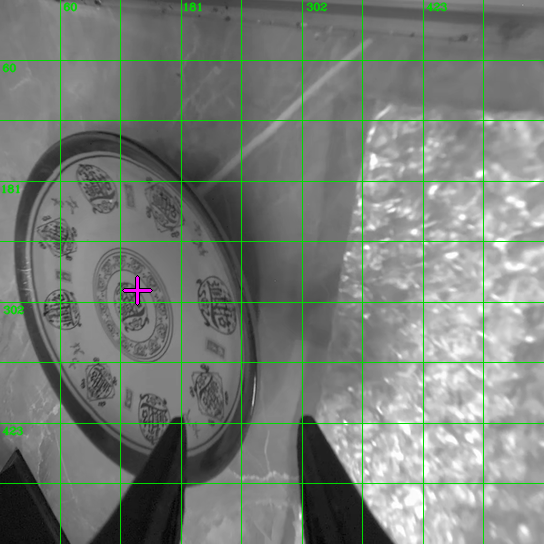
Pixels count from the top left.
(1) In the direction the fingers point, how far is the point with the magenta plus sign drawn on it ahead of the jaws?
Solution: about 6.4 cm
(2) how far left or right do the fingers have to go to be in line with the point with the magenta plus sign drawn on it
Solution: left: 5.1 cm
